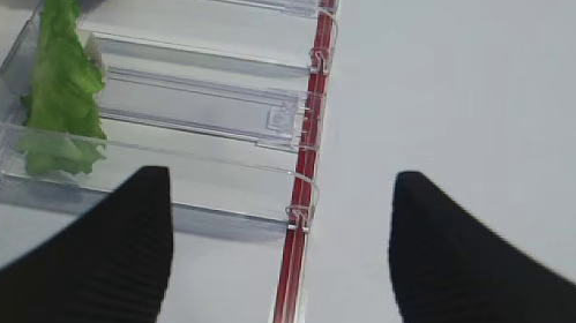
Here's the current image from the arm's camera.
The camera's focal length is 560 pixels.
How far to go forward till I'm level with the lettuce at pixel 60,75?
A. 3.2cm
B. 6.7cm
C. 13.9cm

C

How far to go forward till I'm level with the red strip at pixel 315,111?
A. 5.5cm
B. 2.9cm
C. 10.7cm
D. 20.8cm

D

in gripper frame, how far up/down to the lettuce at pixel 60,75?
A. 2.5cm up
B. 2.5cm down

B

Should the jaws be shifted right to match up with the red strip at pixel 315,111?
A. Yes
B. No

A

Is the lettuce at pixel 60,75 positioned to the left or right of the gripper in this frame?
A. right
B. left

B

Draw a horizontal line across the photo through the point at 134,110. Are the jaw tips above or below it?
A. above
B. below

B

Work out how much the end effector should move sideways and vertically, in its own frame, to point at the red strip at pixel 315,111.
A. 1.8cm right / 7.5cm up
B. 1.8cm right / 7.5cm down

B

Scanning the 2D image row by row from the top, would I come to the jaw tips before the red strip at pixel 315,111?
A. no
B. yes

A

